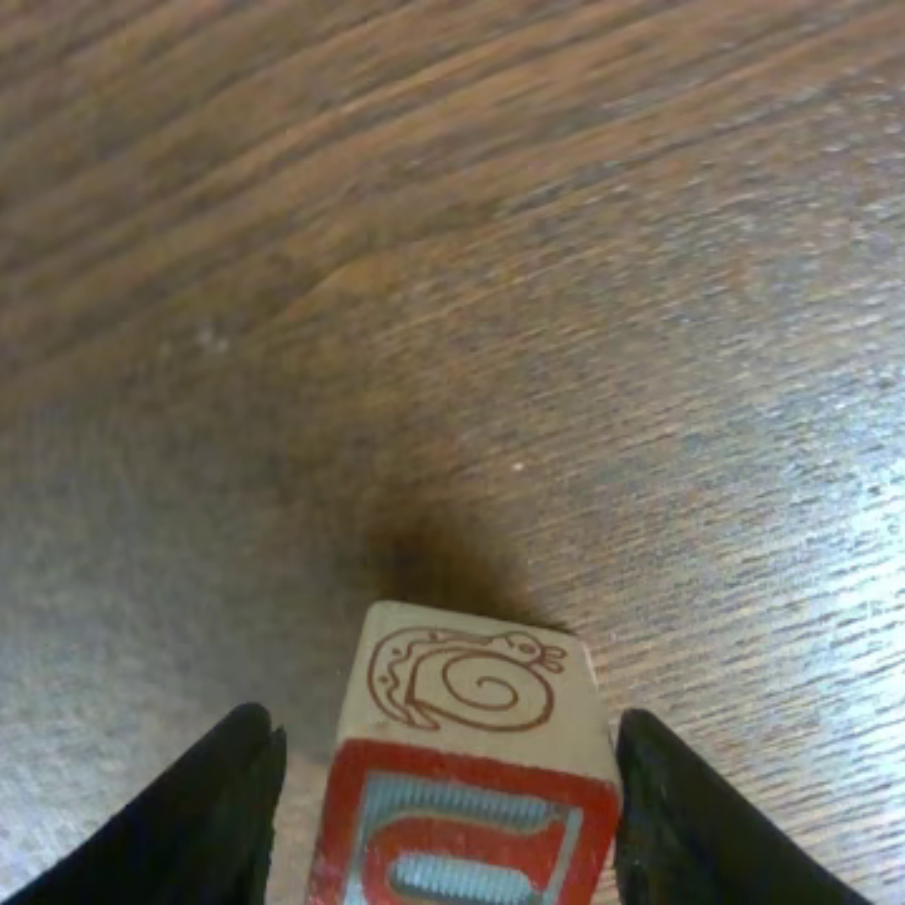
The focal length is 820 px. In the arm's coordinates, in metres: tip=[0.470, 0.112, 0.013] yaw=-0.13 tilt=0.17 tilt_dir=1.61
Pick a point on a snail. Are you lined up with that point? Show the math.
Snail: pixel (456, 677)
Where the gripper would land: (438, 748)
Error right in the picture ≈ 0.002 m
Error up in the picture ≈ 0.007 m
Picture right, in the arm's axes = (cos(yaw), sin(yaw)) = (cos(-0.13), sin(-0.13)) = (0.992, -0.130)
Picture up, in the arm's axes = (-sin(yaw), cos(yaw)) = (0.130, 0.992)
Move = error right * picture right + error up * picture up = 0.002 * (0.992, -0.130) + 0.007 * (0.130, 0.992) = (0.003, 0.007) m
Target = tip + move = (0.470, 0.112) + (0.003, 0.007) = (0.473, 0.119) m
Distance to move = sqrt(0.003^2 + 0.007^2) = 0.008 m
Lined up (within 0.02 m)? 0.008 < 0.02, so yes
